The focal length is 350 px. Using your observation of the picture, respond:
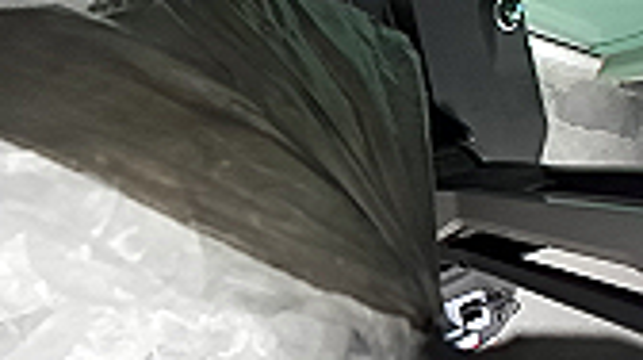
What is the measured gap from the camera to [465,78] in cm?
51.9

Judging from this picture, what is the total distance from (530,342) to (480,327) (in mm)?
464

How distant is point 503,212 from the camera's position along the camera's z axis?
23.9 cm

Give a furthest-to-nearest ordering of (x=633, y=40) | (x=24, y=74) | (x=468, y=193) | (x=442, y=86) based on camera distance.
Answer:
(x=633, y=40)
(x=442, y=86)
(x=468, y=193)
(x=24, y=74)

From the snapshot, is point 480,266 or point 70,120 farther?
point 480,266

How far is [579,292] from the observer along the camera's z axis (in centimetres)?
21.2

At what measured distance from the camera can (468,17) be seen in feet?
1.74

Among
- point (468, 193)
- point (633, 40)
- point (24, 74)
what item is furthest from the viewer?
point (633, 40)

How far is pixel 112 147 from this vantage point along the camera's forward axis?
115 mm

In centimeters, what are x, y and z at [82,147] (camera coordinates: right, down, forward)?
(-7.7, -1.0, 11.1)

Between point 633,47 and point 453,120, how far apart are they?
1.22 m

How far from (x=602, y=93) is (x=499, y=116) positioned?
1052 millimetres

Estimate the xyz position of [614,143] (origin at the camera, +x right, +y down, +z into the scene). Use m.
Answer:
(1.030, -0.128, 1.222)

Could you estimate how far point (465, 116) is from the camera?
20.27 inches

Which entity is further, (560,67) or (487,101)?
(560,67)

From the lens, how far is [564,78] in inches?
52.39

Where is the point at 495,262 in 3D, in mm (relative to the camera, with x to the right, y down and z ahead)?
(131, 62, 261)

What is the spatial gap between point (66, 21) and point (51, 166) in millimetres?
58

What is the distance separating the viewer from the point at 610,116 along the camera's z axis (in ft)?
4.06

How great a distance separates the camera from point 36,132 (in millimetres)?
107

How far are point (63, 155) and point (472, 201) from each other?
9.48 inches

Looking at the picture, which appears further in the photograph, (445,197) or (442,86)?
(442,86)

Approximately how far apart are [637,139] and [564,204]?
133.3 cm
